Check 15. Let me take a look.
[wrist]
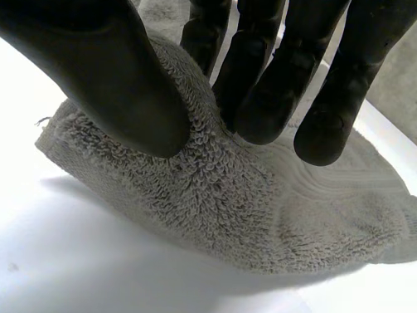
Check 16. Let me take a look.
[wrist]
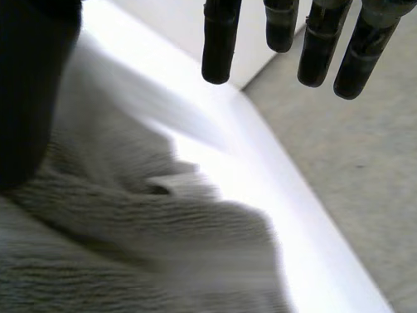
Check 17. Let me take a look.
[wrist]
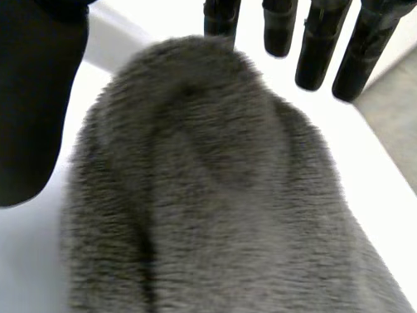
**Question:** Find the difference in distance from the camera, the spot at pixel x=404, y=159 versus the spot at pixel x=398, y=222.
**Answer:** It's 22.1 cm farther away.

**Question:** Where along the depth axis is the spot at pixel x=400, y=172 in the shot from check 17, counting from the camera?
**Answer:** Close to 69.6 cm.

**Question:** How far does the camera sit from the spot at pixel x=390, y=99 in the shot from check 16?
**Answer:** I'd say 59.4 cm.

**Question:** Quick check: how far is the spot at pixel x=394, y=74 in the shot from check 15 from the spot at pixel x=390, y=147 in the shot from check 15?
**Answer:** It comes to 18.3 cm.

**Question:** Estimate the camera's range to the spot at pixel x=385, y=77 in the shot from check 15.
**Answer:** I'd say 63.2 cm.

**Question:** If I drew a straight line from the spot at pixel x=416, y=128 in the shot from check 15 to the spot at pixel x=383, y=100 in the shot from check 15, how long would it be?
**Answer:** My estimate is 8.3 cm.

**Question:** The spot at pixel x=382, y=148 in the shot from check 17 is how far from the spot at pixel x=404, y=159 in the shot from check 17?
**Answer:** That's roughly 5.3 cm.

